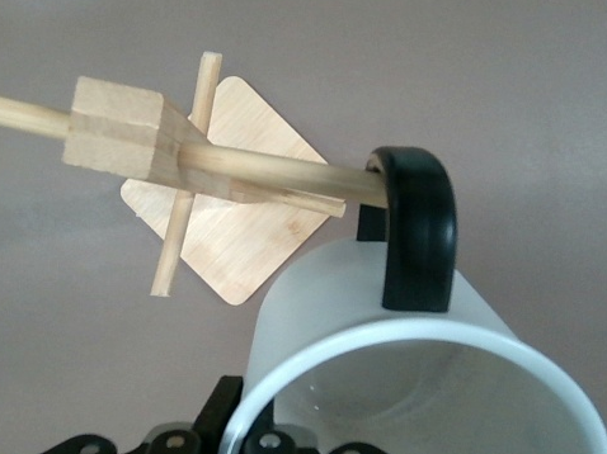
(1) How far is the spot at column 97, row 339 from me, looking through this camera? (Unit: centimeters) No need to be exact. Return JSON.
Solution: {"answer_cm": 47}
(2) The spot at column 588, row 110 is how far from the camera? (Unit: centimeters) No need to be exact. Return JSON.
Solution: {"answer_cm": 49}
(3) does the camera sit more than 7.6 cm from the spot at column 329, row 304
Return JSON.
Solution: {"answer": true}
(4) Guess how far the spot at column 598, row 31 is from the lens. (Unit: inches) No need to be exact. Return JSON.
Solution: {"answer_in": 19}
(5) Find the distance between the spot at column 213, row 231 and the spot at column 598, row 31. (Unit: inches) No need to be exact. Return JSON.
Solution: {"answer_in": 16}
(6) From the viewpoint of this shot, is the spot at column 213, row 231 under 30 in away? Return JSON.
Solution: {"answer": true}
